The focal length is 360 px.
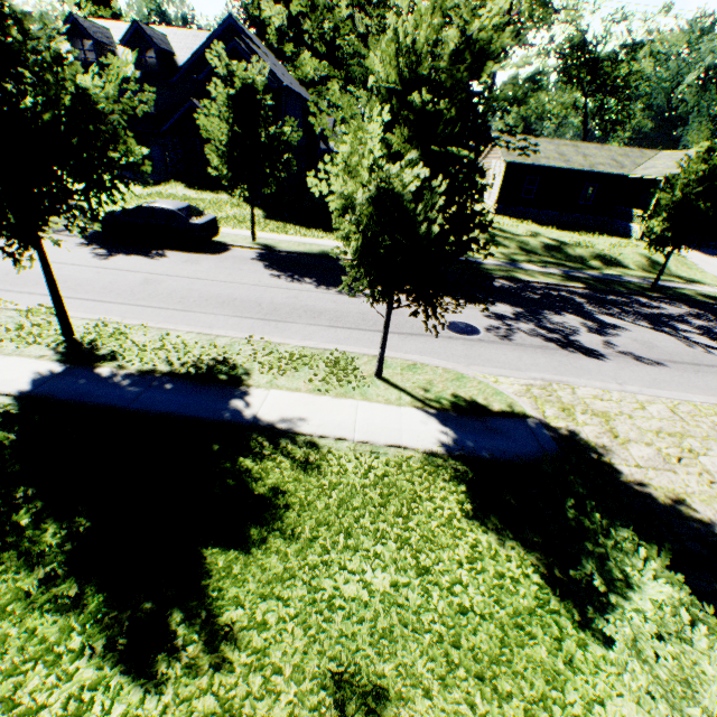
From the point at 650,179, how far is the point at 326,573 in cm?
4002

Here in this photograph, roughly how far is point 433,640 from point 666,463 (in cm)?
579

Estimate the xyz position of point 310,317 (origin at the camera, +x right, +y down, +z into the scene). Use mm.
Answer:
(-1410, -1211, 10617)

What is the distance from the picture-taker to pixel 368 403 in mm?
7047

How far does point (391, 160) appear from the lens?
551cm

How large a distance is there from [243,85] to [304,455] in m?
15.1

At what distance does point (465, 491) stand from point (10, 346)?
942 cm

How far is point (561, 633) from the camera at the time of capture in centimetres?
368

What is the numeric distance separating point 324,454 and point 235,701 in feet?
10.3

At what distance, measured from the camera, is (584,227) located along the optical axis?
30969 mm

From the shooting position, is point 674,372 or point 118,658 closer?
point 118,658

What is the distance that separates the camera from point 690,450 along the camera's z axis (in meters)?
6.84

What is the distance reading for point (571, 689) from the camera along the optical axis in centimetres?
324

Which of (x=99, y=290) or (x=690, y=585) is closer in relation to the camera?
(x=690, y=585)

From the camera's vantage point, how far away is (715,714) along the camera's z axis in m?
2.89

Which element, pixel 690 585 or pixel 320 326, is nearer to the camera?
pixel 690 585

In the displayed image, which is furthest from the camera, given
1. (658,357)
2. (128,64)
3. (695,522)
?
(658,357)

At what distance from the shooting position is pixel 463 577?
13.5ft

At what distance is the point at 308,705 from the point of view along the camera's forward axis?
2912 millimetres

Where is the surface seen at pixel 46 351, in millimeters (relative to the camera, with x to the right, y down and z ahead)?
(-6538, -153, 7512)

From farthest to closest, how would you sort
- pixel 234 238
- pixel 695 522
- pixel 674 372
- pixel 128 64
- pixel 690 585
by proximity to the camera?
pixel 234 238
pixel 674 372
pixel 128 64
pixel 695 522
pixel 690 585

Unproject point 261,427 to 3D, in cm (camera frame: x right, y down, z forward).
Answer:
(-167, 118, 616)

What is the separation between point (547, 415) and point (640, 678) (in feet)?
15.1
